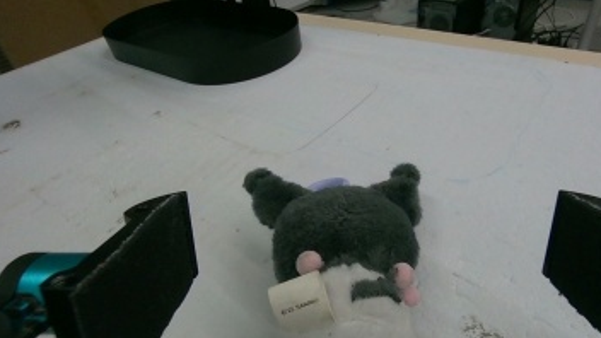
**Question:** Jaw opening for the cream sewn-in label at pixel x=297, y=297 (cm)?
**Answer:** 1.8 cm

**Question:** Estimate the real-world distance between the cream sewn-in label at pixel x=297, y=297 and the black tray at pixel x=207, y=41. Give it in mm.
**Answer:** 452 mm

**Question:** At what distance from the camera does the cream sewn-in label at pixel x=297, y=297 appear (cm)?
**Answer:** 11.7 cm

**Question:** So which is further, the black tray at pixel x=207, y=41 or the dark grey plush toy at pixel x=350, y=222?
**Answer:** the black tray

